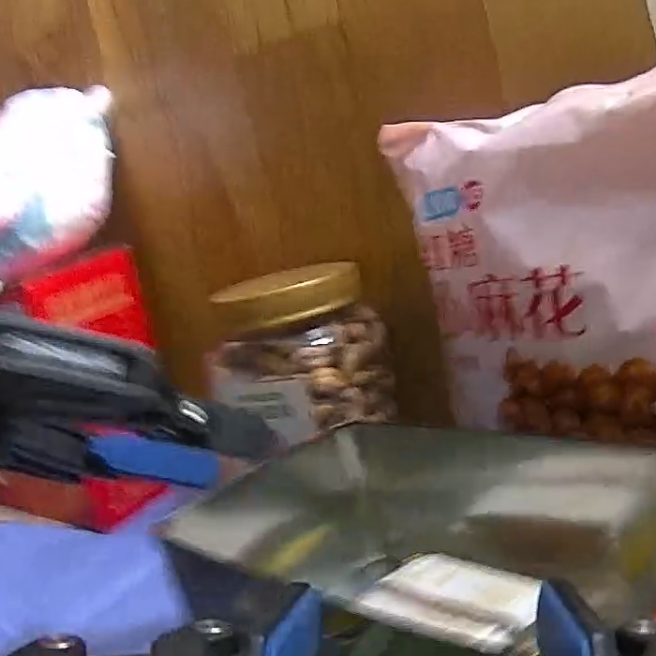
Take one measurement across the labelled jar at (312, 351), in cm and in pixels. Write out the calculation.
Actual size ≈ 11.2 cm
Endpoints: (210, 375), (387, 334)
Size in the image = √((387 - 210)² + (375 - 334)²) = 182 px
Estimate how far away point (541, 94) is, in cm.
35.0
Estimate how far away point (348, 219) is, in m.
0.439
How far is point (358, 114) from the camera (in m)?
0.402
